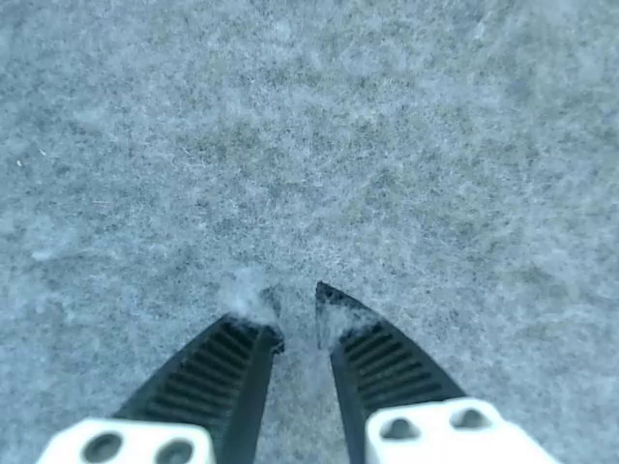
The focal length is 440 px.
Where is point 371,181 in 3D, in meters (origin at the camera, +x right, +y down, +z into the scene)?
(0.019, -0.015, 0.134)

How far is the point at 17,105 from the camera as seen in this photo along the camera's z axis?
14.8cm

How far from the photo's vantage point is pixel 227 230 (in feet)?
0.451

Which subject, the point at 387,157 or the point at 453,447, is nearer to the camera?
the point at 453,447

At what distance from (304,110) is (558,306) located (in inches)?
3.77

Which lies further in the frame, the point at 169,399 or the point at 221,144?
the point at 221,144

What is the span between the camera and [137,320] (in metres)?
0.138

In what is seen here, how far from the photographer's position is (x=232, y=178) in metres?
0.139

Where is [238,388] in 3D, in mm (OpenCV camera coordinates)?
(-15, 33, 93)

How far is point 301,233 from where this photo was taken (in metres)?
0.135

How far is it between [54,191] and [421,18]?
13.0 centimetres

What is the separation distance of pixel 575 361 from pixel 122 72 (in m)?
0.166

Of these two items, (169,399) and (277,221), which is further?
(277,221)

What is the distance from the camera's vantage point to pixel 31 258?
0.143 m

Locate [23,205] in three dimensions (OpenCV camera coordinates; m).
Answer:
(-0.095, -0.008, 0.145)

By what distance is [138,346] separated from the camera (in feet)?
0.451

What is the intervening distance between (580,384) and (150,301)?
13.0 cm

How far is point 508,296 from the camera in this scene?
0.422 feet

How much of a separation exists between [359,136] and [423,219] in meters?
0.032

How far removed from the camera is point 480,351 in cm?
12.8
